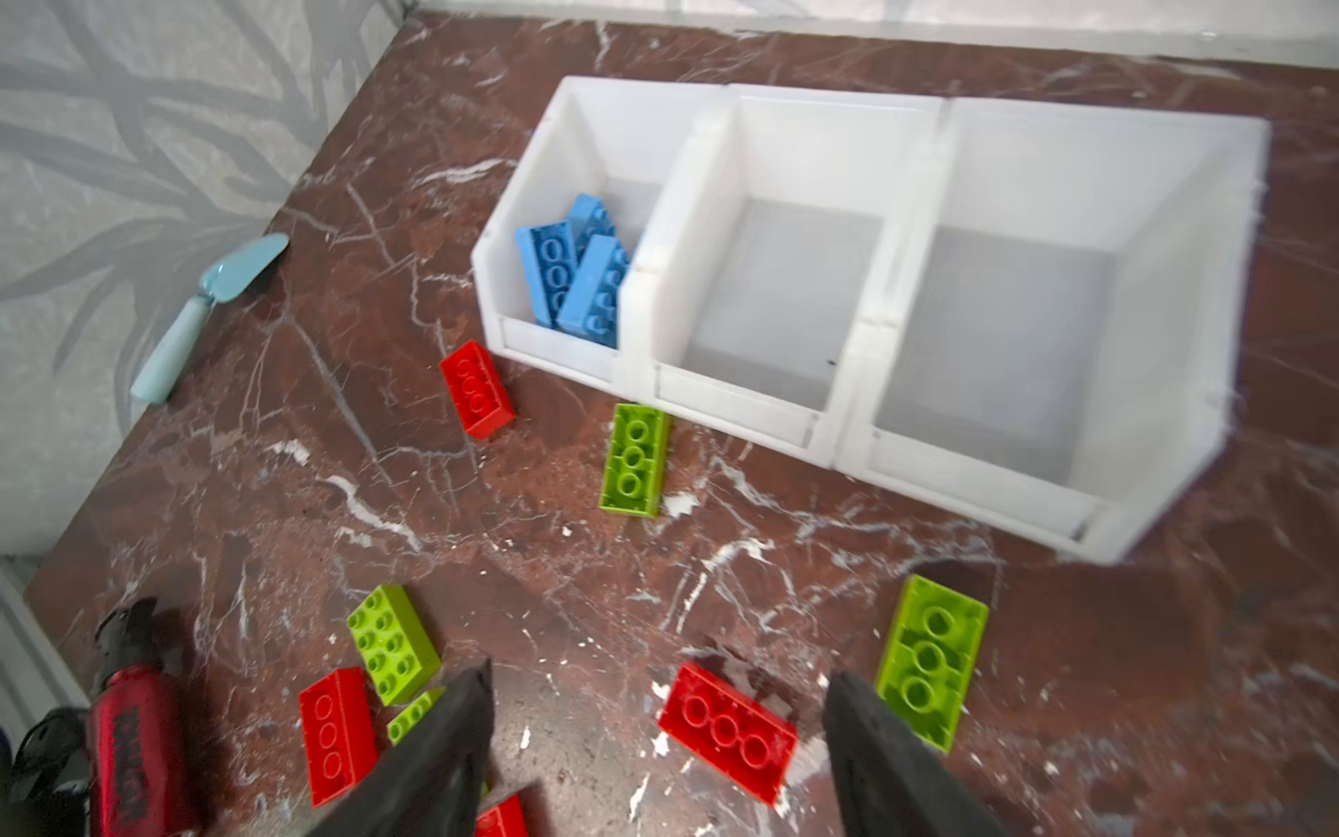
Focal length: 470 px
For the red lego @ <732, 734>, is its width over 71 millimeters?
no
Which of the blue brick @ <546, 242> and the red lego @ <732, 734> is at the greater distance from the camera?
blue brick
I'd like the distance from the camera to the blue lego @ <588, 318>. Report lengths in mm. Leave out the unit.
303
